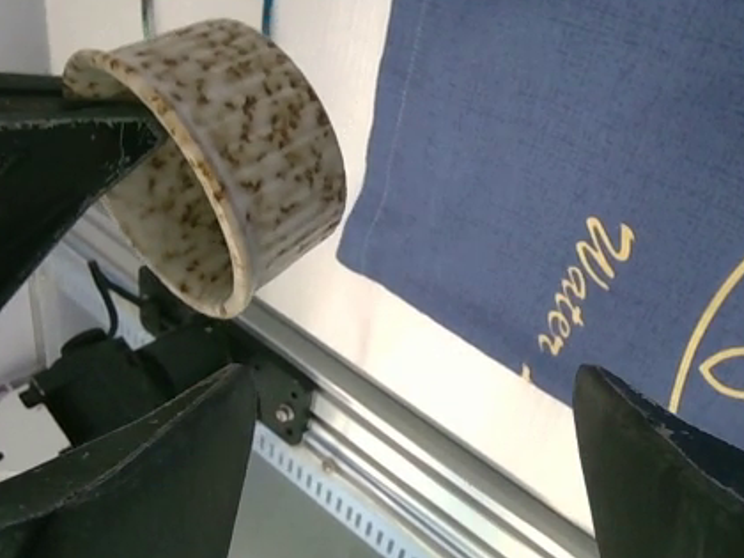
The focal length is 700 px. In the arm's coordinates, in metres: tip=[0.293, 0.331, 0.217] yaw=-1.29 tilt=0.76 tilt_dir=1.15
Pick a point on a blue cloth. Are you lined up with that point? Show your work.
Blue cloth: at (684, 147)
Going straight down, the gripper lands at: (689, 176)
Gap right in the picture ≈ -0.004 m
Gap up in the picture ≈ 0.013 m
Picture right, in the arm's axes = (cos(yaw), sin(yaw)) = (cos(-1.29), sin(-1.29)) = (0.277, -0.961)
Picture up, in the arm's axes = (-sin(yaw), cos(yaw)) = (0.961, 0.277)
Move = gap right × picture right + gap up × picture up = -0.004 × (0.277, -0.961) + 0.013 × (0.961, 0.277) = (0.011, 0.007) m
Goal = tip + move = (0.293, 0.331) + (0.011, 0.007) = (0.304, 0.338) m
Length of the move = √(0.011² + 0.007²) = 0.013 m
Lined up (within 0.02 m)? 0.013 < 0.02, so yes
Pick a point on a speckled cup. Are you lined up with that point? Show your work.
Speckled cup: at (243, 192)
Going straight down, the gripper lands at: (689, 176)
Gap right in the picture ≈ -0.042 m
Gap up in the picture ≈ 0.034 m, after correcting for the viewing angle (in raw pixels, the point is below the landing spot)
Picture right, in the arm's axes = (cos(yaw), sin(yaw)) = (cos(-1.29), sin(-1.29)) = (0.277, -0.961)
Picture up, in the arm's axes = (-sin(yaw), cos(yaw)) = (0.961, 0.277)
Move = gap right × picture right + gap up × picture up = -0.042 × (0.277, -0.961) + 0.034 × (0.961, 0.277) = (0.021, 0.050) m
Goal = tip + move = (0.293, 0.331) + (0.021, 0.050) = (0.314, 0.381) m
Length of the move = √(0.021² + 0.050²) = 0.054 m
Lined up (within 0.02 m)? 0.054 ≥ 0.02, so no
